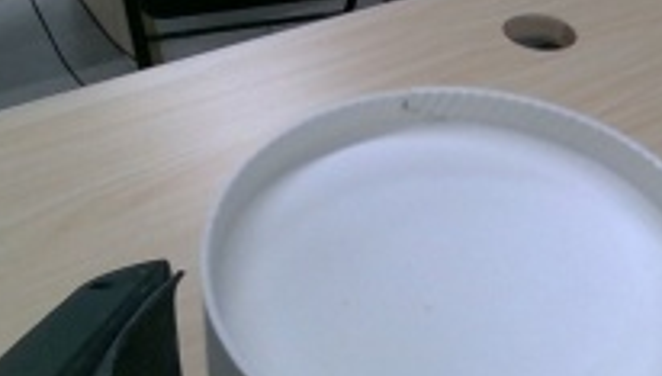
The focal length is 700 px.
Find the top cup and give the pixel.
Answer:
[464,335]

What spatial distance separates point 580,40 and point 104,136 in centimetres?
30.2

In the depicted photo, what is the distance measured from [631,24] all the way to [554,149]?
43.9 centimetres

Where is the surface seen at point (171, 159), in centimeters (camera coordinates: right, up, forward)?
(-8.1, 1.4, 36.5)

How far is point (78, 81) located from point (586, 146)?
148.3cm

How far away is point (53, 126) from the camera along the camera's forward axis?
1.265 feet

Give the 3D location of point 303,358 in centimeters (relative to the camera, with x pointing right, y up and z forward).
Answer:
(-0.3, -1.7, 7.0)

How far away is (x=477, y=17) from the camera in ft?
1.574

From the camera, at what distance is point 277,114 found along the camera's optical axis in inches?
15.53

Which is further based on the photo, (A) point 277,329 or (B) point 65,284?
(B) point 65,284

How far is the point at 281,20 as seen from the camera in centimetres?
139.8

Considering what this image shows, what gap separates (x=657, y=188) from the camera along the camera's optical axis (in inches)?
3.17

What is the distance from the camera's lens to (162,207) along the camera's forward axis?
337 millimetres

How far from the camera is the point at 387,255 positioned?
7.9 centimetres

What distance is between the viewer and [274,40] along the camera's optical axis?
0.455m

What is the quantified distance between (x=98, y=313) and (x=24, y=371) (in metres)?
0.013

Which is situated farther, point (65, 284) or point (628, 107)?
point (628, 107)
